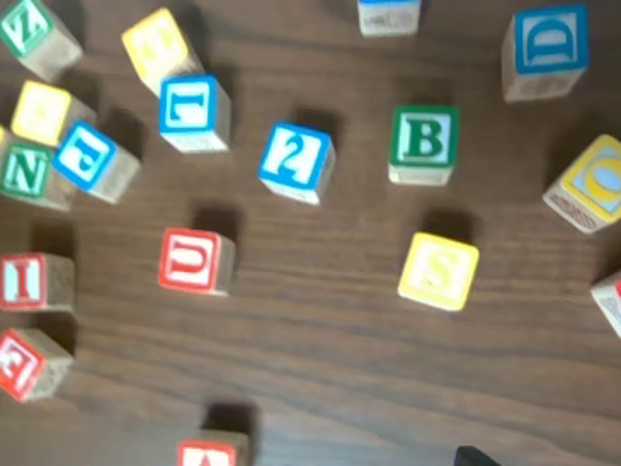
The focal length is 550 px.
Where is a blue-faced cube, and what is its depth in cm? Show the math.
Position in the image: (300, 155)
Endpoints: (286, 196), (309, 127)
Span in pixels = √((309 - 286)² + (196 - 127)²) = 73 px
True span ≈ 3.5 cm
Depth = focal length × true span / span in pixels = 550 × 3.5 / 73 = 26.4 cm
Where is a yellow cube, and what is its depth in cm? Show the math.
Position in the image: (441, 264)
Endpoints: (406, 263), (472, 281)
Span in pixels = √((472 - 406)² + (281 - 263)²) = 68 px
True span ≈ 3.0 cm
Depth = focal length × true span / span in pixels = 550 × 3.0 / 68 = 24.3 cm
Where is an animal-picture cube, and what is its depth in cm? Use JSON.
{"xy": [596, 193], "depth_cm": 24.1}
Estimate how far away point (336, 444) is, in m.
0.293
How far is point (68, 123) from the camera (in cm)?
30.9
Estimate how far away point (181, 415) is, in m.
0.312
